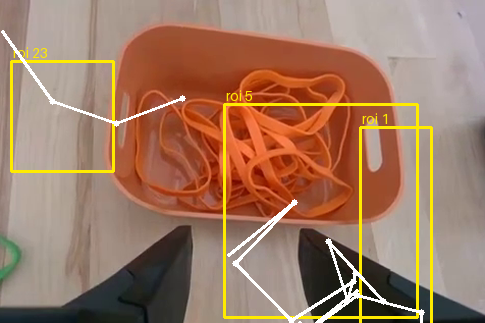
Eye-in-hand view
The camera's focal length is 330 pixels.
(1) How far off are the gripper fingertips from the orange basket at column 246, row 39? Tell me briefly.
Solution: approx 13cm
